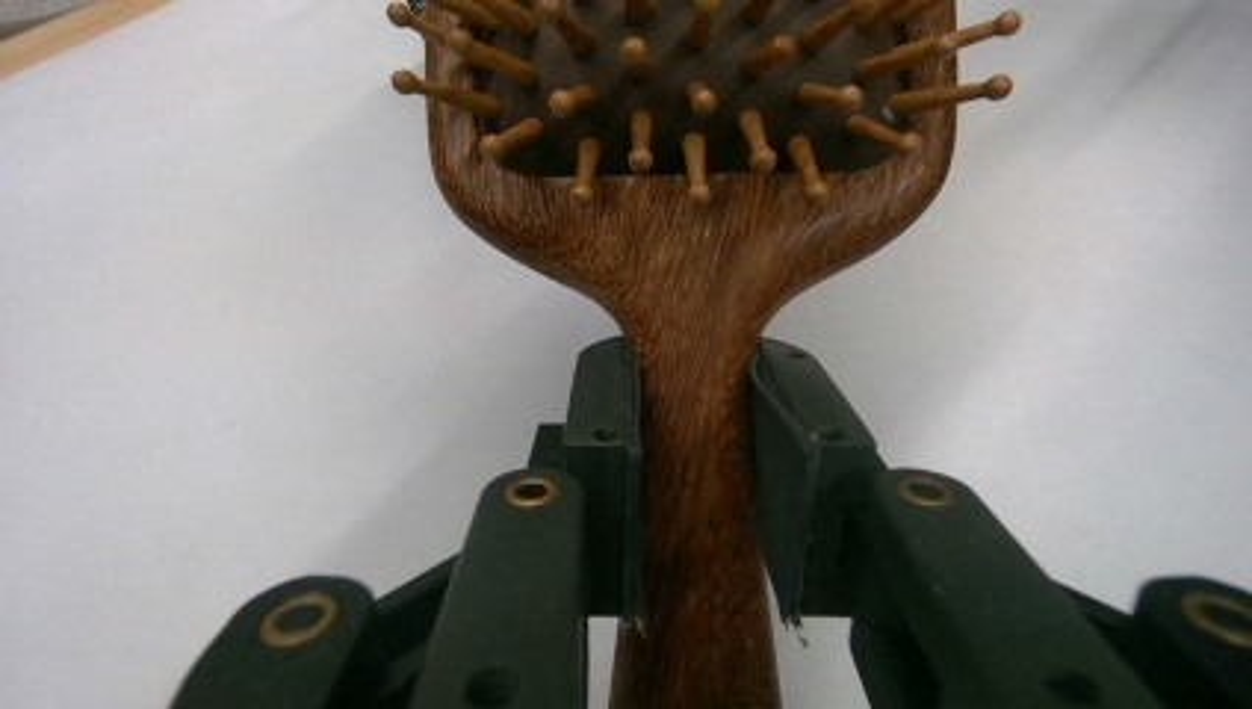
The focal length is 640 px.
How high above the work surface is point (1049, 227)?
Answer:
It's 0.0 centimeters up.
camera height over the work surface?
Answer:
It's 15.3 centimeters up.
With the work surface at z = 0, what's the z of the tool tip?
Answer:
The tips are 5.4 centimeters up.
